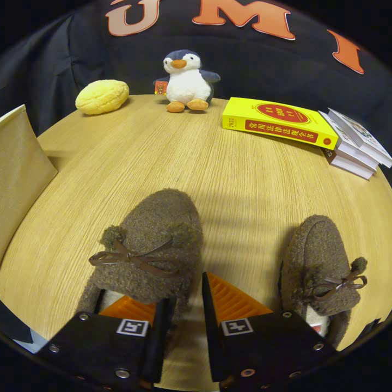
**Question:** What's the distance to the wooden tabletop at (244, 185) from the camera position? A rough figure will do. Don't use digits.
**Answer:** Two hundred fifty-eight millimetres.

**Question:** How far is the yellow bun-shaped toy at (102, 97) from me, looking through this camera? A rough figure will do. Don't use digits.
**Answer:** Three hundred eighty-eight millimetres.

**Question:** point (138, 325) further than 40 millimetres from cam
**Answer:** Yes.

